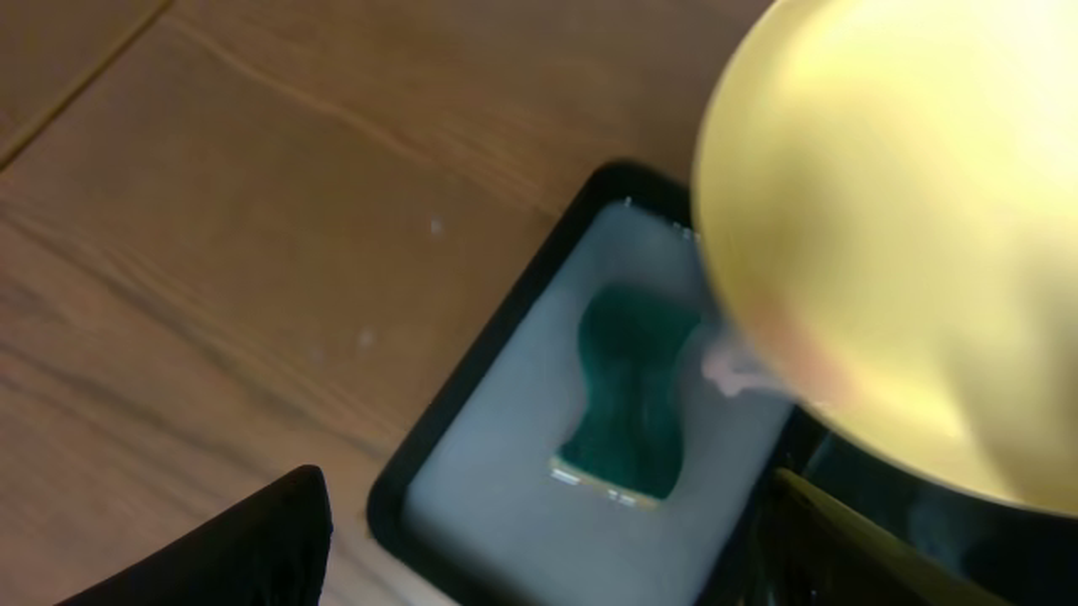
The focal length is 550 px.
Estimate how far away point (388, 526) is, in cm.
29.7
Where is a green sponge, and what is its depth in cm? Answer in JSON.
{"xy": [619, 455], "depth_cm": 29.7}
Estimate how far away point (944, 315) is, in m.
0.21
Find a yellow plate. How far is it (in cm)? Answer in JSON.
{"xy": [854, 238], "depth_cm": 21.1}
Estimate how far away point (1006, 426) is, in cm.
20.2
